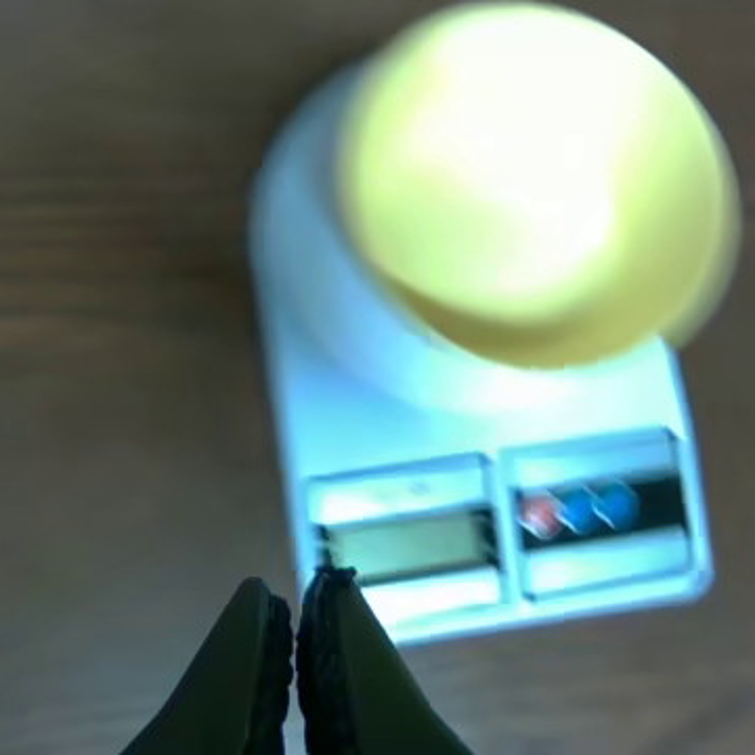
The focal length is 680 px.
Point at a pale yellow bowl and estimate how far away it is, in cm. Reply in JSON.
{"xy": [540, 185], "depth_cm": 24.9}
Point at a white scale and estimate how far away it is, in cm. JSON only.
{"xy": [512, 514], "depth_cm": 24.9}
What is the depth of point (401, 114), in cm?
22.4
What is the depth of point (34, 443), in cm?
26.2
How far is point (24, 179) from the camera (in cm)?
28.2
